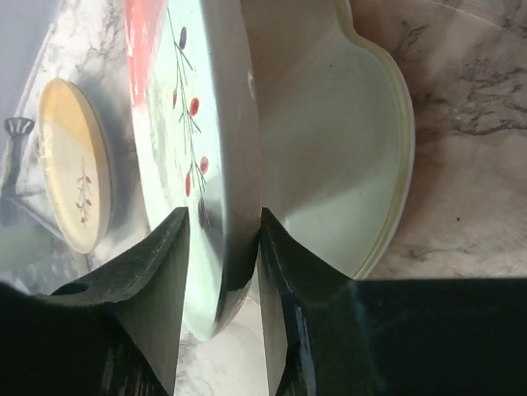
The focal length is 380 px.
If only the right half of the picture were kept, would the small pale plate at <73, 150> be cropped out?
Yes
If you cut the picture in two and binned the half without the small pale plate at <73, 150>, which half, right or left, did you bin?
Right
